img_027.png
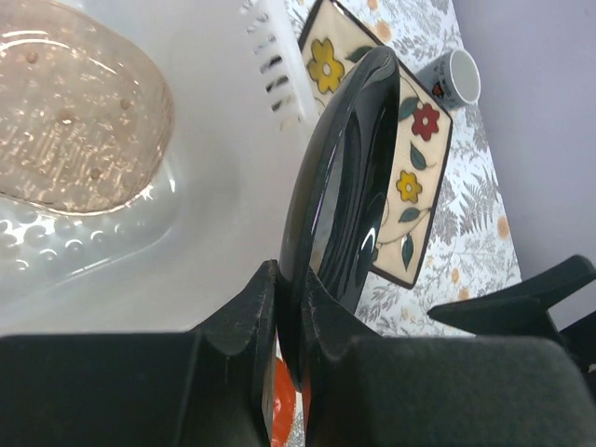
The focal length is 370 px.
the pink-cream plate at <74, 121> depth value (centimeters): 27.2
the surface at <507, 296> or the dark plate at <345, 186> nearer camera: dark plate at <345, 186>
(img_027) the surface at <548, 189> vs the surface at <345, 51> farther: surface at <548, 189>
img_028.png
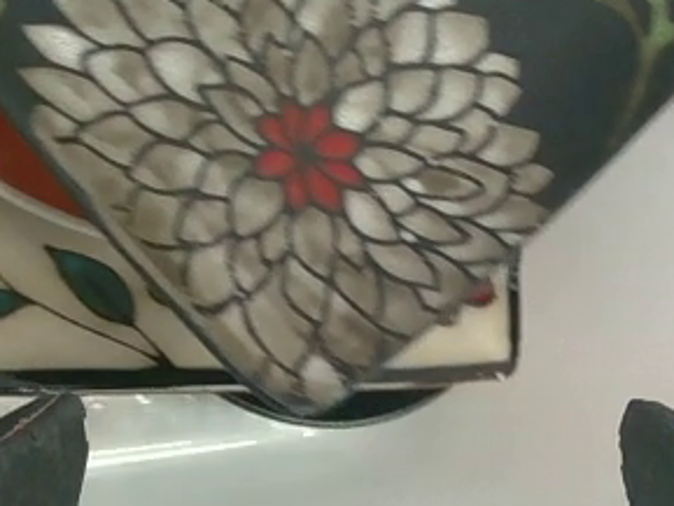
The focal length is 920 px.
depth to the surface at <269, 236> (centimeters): 21.7
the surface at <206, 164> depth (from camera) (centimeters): 21.6
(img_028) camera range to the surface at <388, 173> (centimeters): 23.6
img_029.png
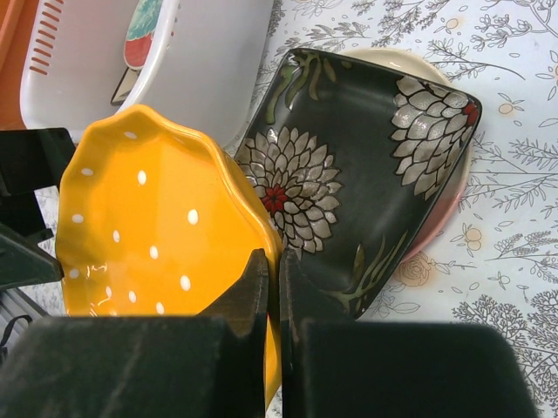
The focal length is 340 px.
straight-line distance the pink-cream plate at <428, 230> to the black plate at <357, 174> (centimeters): 7.3
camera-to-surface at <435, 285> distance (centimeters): 26.2
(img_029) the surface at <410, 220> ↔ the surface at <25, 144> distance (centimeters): 31.3
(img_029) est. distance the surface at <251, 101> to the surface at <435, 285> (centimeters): 27.3
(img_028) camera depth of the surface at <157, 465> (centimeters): 31.0
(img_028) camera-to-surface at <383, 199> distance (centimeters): 23.3
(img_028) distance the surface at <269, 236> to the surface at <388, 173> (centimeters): 3.8
